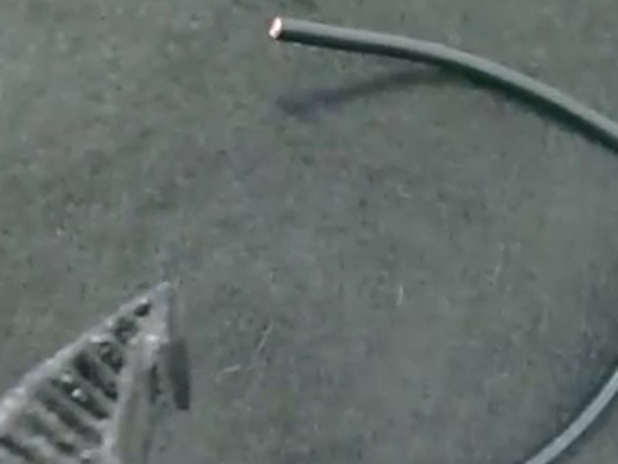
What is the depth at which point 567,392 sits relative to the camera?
0.627ft

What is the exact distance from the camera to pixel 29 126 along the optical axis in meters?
0.17

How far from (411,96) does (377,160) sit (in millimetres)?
19

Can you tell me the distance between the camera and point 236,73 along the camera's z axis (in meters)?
0.19

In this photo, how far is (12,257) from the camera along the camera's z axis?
16.7 centimetres

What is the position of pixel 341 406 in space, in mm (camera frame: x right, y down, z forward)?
(6, 35, 177)

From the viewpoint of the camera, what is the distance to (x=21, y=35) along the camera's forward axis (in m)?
0.18

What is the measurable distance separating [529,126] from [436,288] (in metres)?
0.05

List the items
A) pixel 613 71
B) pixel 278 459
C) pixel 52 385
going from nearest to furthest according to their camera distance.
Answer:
pixel 52 385 → pixel 278 459 → pixel 613 71

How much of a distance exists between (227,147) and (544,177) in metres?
0.07

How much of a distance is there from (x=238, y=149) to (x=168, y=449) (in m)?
0.06

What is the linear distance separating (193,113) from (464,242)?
0.07 m

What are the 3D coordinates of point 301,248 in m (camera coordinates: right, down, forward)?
(-0.002, 0.003, 0.184)

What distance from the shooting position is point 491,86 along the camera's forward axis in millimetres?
209

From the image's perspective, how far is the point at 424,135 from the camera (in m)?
0.20

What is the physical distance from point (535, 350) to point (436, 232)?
0.107 feet

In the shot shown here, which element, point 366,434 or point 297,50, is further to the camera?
point 297,50

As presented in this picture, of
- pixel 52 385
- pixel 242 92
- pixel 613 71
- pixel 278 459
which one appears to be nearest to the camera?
pixel 52 385

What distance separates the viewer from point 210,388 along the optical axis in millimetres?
170

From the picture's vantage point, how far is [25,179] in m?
0.17

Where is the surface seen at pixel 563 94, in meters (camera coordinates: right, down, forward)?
(0.062, -0.034, 0.213)

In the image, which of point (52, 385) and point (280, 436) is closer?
point (52, 385)

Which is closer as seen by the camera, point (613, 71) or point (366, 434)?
point (366, 434)
